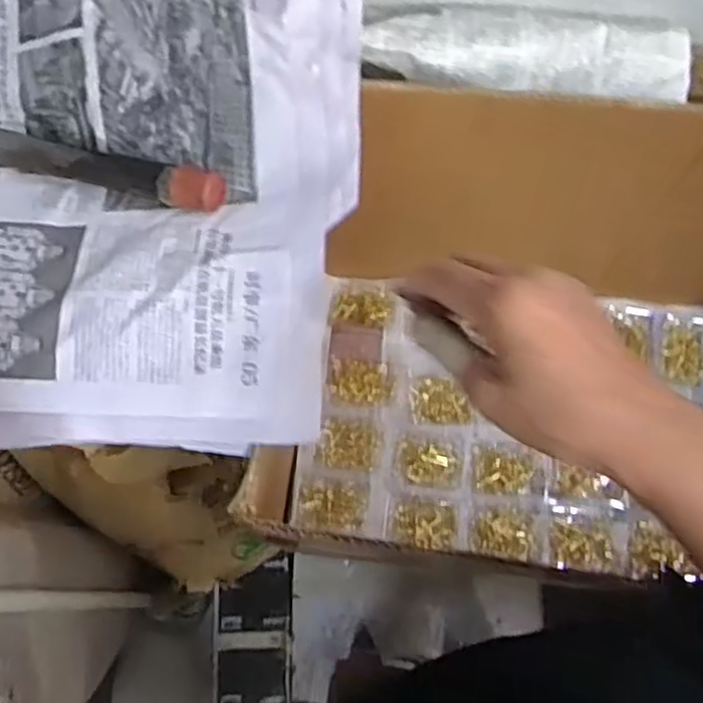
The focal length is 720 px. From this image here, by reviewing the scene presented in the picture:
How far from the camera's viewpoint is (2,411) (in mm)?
456

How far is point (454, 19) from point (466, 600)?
0.838 meters

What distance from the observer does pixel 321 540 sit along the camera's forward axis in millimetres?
440

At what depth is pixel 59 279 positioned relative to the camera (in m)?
0.475

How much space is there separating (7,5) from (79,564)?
2.072ft

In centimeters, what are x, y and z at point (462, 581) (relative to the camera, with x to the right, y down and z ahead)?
(16.9, 35.1, 110.1)

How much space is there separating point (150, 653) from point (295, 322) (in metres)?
0.819

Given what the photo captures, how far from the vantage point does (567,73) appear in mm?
605

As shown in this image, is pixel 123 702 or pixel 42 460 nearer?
pixel 42 460

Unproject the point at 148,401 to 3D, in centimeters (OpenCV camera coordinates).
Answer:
(-12.9, 3.1, 45.8)

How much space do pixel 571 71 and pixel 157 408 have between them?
0.434 meters

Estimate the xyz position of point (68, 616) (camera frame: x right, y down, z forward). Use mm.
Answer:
(-287, 268, 734)

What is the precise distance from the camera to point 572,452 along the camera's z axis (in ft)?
0.997

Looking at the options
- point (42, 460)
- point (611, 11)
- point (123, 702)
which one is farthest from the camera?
point (123, 702)

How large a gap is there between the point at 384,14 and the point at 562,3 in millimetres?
158

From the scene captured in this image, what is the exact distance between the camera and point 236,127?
1.583 ft

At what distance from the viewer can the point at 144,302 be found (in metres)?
0.458

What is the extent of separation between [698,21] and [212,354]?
1.727ft

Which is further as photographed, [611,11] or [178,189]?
[611,11]

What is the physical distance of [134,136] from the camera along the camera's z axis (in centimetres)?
50.2

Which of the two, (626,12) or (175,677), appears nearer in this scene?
(626,12)

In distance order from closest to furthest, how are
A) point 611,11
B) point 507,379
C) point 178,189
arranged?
point 507,379
point 178,189
point 611,11

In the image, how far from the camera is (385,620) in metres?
1.115
